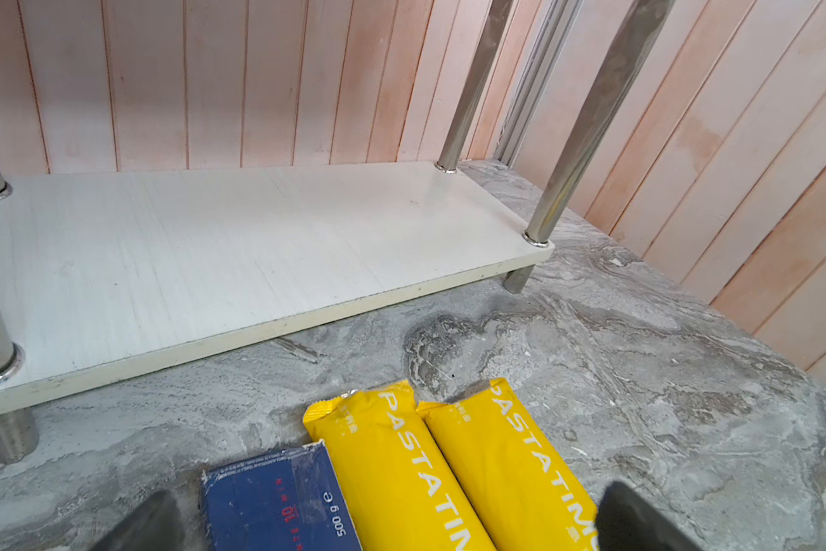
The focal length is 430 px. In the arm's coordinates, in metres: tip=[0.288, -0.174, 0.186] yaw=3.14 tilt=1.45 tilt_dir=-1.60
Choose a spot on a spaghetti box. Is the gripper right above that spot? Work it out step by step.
Spaghetti box: at (278, 538)
Going straight down, the gripper lands: below the image
Error right in the image ≈ -0.022 m
Error up in the image ≈ 0.055 m
Image right, in the arm's axes = (cos(yaw), sin(yaw)) = (cos(3.14), sin(3.14)) = (-1.000, 0.002)
Image up, in the arm's axes = (-sin(yaw), cos(yaw)) = (-0.002, -1.000)
Move = error right × image right + error up × image up = -0.022 × (-1.000, 0.002) + 0.055 × (-0.002, -1.000) = (0.022, -0.055) m
Goal = tip + move = (0.288, -0.174) + (0.022, -0.055) = (0.310, -0.229) m
Distance to move = √(0.022² + (-0.055)²) = 0.059 m
Lined up (within 0.02 m)? 0.059 ≥ 0.02, so no
